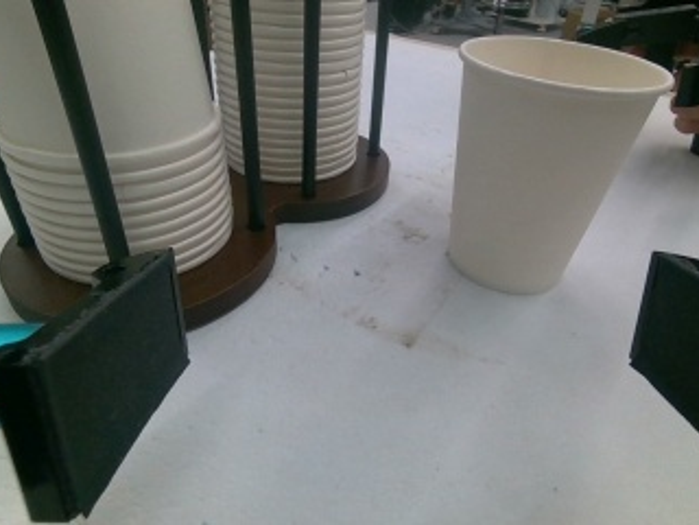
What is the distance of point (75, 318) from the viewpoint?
6.7cm

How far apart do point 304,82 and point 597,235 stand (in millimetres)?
171

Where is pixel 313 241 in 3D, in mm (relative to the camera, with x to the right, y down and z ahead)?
(-17, -10, 227)

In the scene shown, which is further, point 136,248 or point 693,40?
point 693,40

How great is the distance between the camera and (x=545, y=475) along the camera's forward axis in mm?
136

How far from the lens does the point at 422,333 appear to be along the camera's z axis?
181 mm

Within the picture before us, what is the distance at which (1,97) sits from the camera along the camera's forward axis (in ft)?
0.489

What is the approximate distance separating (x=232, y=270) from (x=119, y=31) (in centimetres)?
8.9

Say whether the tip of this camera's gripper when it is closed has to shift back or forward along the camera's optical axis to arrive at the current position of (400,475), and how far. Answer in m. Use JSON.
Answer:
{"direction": "forward", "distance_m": 0.021}

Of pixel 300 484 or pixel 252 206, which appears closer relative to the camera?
pixel 300 484

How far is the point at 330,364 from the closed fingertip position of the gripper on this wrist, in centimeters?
6.3

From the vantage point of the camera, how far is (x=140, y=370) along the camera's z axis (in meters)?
0.079

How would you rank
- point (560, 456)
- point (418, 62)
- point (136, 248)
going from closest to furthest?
point (560, 456)
point (136, 248)
point (418, 62)

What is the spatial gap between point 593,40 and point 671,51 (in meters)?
0.056

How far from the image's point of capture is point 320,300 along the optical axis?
0.634ft

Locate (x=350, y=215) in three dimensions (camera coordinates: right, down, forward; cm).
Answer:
(0.1, -2.5, 24.9)

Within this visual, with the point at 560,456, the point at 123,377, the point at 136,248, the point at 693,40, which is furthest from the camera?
the point at 693,40

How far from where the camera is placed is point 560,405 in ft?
0.515

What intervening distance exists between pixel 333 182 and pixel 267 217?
0.047 m

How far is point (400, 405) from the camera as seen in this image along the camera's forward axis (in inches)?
6.04

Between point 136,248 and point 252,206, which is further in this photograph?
point 252,206

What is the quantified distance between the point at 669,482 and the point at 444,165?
0.713ft

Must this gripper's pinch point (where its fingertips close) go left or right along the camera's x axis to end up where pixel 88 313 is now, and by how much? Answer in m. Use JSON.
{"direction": "left", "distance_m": 0.050}

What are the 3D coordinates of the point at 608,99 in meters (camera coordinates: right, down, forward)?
(0.082, -0.052, 0.147)

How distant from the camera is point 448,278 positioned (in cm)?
21.0

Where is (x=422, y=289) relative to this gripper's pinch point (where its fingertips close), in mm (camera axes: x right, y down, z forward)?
(18, 4, 89)

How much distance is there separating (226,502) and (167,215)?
3.79 inches
